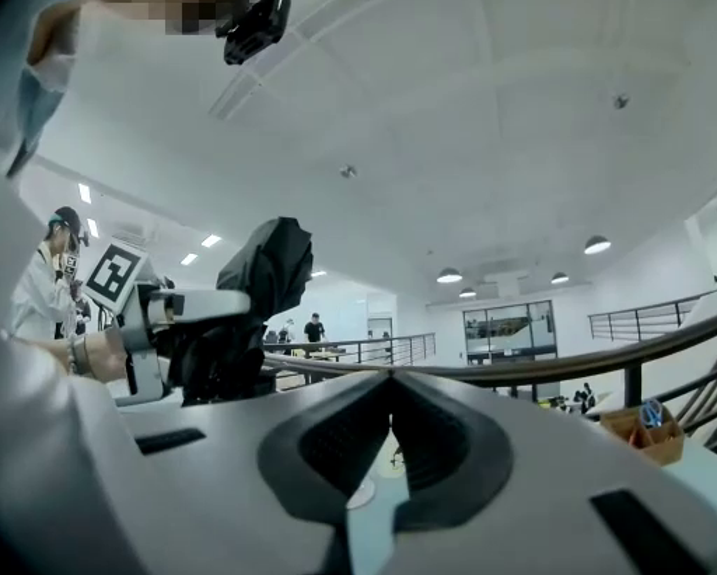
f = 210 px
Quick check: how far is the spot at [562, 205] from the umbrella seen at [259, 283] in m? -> 5.28 meters
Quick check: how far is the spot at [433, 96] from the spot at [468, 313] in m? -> 6.41 meters
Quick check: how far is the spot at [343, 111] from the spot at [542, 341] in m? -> 7.94 meters
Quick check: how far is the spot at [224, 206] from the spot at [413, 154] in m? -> 2.67 meters
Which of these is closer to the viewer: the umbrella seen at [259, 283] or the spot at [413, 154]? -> the umbrella seen at [259, 283]
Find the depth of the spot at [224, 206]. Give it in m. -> 2.35 meters
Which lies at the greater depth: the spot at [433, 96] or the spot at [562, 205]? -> the spot at [562, 205]
